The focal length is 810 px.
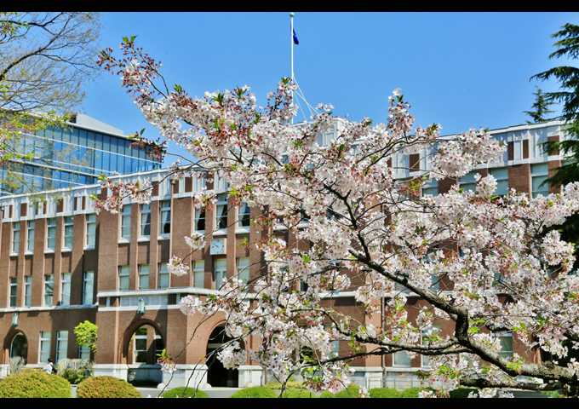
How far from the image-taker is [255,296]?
24.8ft

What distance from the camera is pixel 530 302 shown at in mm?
8688

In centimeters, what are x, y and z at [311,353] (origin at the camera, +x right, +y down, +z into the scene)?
(23, 158, 856)

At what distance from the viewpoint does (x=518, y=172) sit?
32000 millimetres

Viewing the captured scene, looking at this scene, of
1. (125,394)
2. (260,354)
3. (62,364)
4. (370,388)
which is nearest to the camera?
(260,354)

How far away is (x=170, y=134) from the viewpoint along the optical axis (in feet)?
27.7

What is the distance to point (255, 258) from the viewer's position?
37188mm

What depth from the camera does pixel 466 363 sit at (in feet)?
29.2

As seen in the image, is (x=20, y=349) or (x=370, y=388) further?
(x=20, y=349)

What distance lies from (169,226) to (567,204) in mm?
32969

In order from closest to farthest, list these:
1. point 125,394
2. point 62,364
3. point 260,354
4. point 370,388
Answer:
1. point 260,354
2. point 125,394
3. point 370,388
4. point 62,364

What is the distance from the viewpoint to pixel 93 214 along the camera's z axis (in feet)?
149

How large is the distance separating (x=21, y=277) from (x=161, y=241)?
464 inches

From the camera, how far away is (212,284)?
39219mm

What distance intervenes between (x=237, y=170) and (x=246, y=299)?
66.5 inches

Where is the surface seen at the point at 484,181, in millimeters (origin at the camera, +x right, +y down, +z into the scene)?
(2019, -242, 8344)

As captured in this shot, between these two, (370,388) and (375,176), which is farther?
(370,388)

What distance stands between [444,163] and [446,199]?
0.45 m

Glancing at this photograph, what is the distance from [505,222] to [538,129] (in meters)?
24.4

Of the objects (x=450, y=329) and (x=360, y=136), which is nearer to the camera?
(x=360, y=136)

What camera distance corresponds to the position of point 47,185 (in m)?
21.5

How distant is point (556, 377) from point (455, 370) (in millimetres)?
1111

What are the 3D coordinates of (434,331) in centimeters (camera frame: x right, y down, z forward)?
(176, 153, 977)
